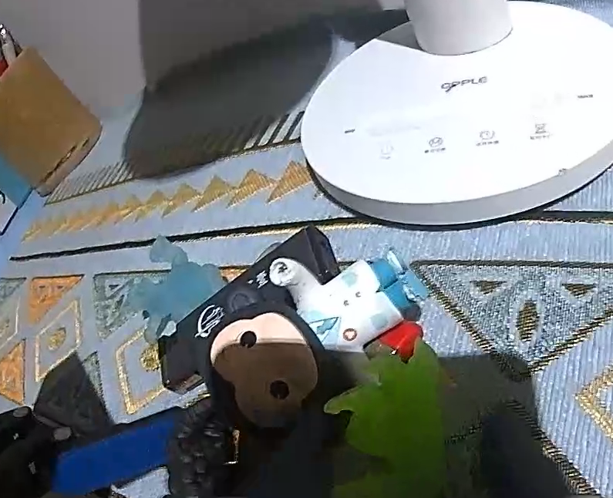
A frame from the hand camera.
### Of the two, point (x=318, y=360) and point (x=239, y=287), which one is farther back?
My answer is point (x=239, y=287).

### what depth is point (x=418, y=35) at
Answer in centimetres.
The camera is 21.6 cm from point (x=418, y=35).

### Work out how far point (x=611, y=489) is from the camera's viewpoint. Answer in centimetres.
That's 8.9 cm.

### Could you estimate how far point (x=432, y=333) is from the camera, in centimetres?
About 14.4 cm.

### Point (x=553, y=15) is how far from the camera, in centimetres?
Roughly 19.4 cm.

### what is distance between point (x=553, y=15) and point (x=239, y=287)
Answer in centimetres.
It's about 19.6 cm.

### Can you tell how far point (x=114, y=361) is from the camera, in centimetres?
Around 21.3 cm.

